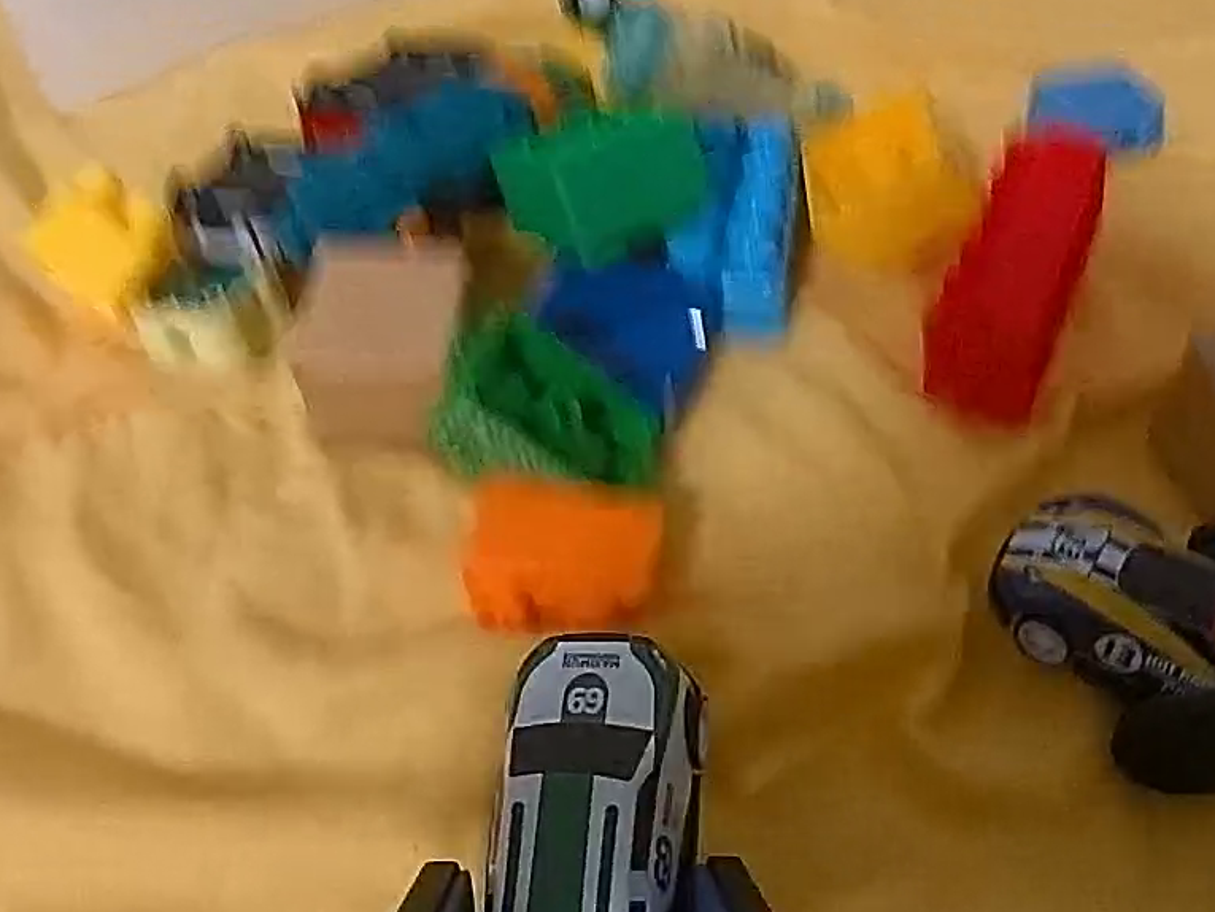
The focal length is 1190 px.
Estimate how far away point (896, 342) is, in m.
0.220
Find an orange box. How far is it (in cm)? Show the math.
Location: (550, 550)
Edge pixels: (466, 546), (654, 573)
Apparent span = √((654 − 466)² + (573 − 546)²) = 190 px
Actual span ≈ 3.0 cm
Distance = focal length × actual span / apparent span = 1190 × 3.0 / 190 = 18.8 cm
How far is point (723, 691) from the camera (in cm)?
18.3
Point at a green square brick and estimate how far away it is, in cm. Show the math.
Location: (594, 185)
Edge pixels: (511, 220), (701, 152)
Apparent span = √((701 − 511)² + (220 − 152)²) = 202 px
Actual span ≈ 3.9 cm
Distance = focal length × actual span / apparent span = 1190 × 3.9 / 202 = 23.0 cm
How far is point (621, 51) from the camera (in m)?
0.255
